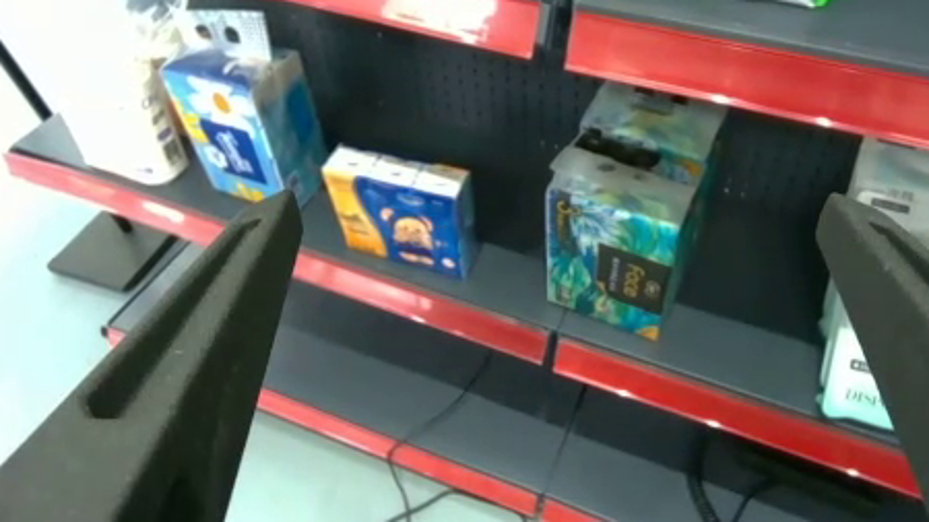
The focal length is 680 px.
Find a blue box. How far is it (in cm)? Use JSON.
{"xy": [240, 98], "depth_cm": 72.4}
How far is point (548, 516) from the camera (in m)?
0.975
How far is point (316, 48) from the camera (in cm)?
94.7
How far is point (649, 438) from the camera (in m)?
1.011
